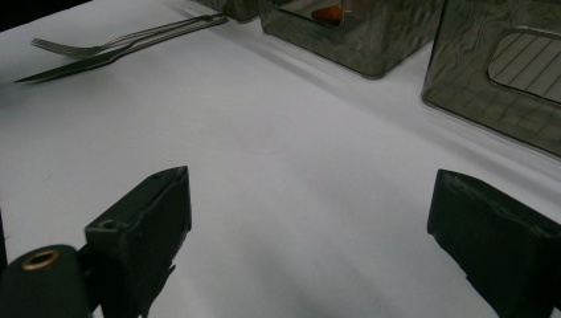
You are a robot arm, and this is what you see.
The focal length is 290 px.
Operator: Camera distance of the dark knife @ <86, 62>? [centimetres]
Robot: 31.1 cm.
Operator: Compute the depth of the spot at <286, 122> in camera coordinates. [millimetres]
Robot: 206 mm.
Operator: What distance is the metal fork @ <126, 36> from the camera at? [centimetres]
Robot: 34.4 cm.
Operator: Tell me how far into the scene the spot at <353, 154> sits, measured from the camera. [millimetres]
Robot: 178 mm.
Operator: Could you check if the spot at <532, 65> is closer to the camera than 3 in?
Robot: Nope.
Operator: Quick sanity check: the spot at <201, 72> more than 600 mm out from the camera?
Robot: Nope.
